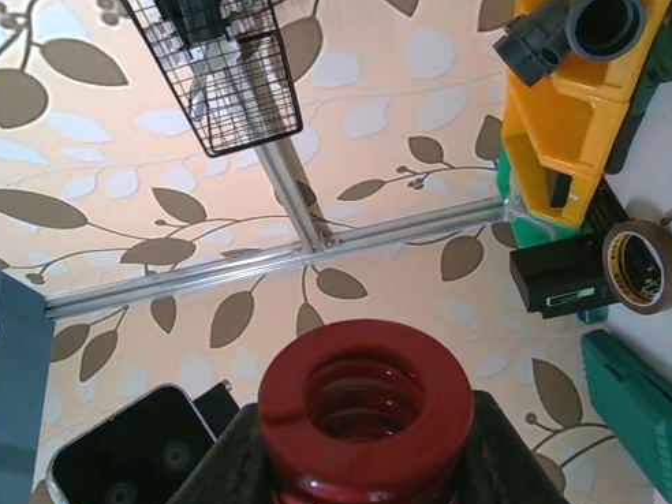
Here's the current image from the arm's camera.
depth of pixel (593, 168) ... 57 centimetres.
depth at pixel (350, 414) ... 10 centimetres.
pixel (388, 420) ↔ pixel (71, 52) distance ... 60 centimetres.
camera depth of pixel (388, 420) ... 10 centimetres.
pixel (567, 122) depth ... 61 centimetres.
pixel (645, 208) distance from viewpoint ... 55 centimetres.
